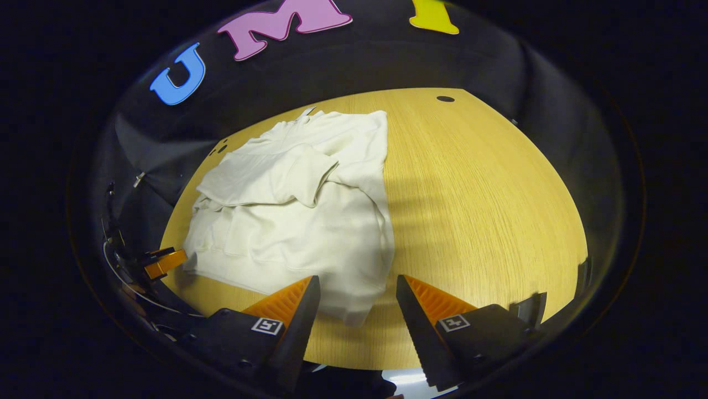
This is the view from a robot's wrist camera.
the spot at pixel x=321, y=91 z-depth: 511 mm.
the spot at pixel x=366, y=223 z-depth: 208 mm.
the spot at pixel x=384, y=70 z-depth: 416 mm.
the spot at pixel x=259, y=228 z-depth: 239 mm.
